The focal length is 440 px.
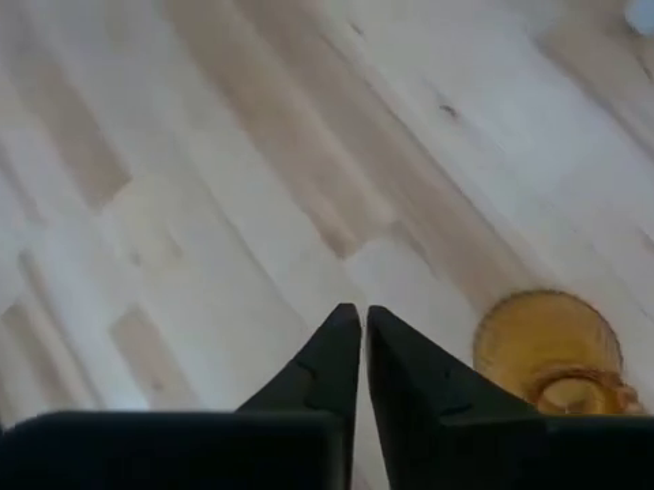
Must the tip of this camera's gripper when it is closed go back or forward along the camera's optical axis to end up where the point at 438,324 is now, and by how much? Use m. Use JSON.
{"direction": "forward", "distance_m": 0.106}

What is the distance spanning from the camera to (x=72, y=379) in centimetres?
31.6

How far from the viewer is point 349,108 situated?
9.53 inches

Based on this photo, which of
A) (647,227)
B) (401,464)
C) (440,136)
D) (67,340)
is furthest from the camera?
(67,340)

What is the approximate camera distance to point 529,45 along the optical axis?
0.210 meters

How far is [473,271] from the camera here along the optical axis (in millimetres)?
211

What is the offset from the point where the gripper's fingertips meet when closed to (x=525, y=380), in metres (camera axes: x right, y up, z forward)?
(0.077, -0.039, 0.083)

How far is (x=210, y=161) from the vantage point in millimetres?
281

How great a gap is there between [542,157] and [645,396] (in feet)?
0.361

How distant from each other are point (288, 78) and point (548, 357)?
201mm

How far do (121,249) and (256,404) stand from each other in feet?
0.916

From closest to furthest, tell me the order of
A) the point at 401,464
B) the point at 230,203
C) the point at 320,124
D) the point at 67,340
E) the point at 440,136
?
the point at 401,464, the point at 440,136, the point at 320,124, the point at 230,203, the point at 67,340

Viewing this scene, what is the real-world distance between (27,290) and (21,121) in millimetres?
138

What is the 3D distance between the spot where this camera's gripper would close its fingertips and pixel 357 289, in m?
0.123

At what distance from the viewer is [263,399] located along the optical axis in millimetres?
62

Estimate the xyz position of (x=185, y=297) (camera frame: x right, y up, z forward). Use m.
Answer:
(-0.089, -0.033, 0.280)

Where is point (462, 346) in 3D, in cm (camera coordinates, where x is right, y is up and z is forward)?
(6.4, -4.8, 21.1)

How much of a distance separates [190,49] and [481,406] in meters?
0.308

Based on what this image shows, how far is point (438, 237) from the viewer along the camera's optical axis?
0.219 metres

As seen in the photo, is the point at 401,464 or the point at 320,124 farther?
the point at 320,124

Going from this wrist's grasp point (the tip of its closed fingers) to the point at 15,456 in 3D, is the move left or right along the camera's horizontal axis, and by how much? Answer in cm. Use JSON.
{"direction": "left", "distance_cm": 3.4}

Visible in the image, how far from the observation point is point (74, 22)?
13.49 inches

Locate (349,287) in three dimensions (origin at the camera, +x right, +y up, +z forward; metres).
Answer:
(0.012, -0.023, 0.234)

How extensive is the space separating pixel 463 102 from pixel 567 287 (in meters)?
0.100

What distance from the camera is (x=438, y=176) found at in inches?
8.70

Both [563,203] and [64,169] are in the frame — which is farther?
[64,169]

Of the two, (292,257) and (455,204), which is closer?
(455,204)
